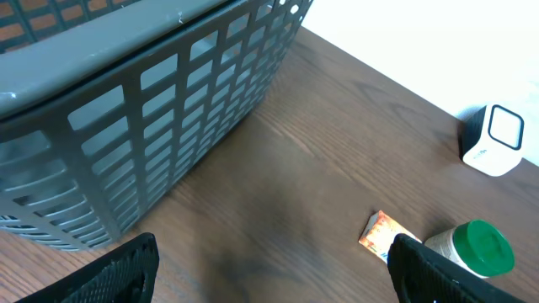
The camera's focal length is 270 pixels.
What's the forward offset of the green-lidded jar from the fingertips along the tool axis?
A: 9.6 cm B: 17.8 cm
B
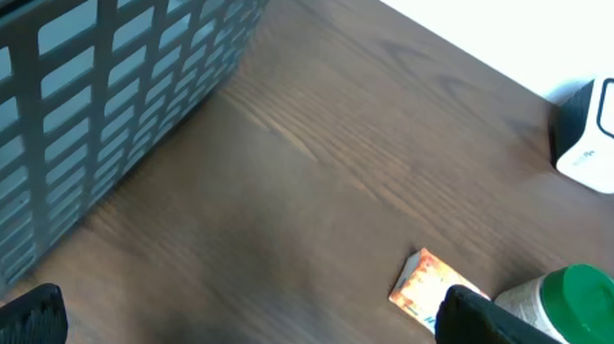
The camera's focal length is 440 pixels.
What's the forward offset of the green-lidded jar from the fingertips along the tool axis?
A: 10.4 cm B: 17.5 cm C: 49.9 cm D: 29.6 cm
B
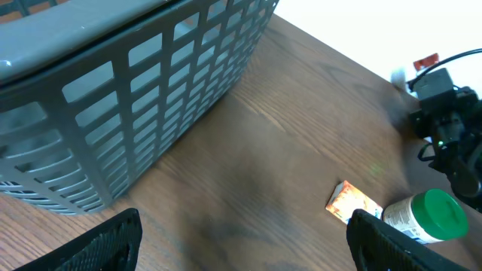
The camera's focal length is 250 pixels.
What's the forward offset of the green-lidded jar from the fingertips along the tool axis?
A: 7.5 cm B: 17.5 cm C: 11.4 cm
B
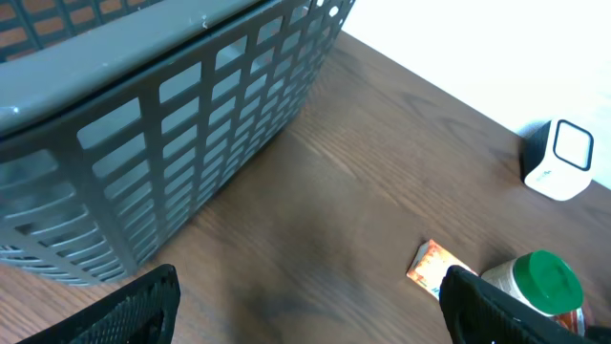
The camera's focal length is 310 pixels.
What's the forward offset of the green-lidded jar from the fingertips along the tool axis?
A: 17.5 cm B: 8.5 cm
A
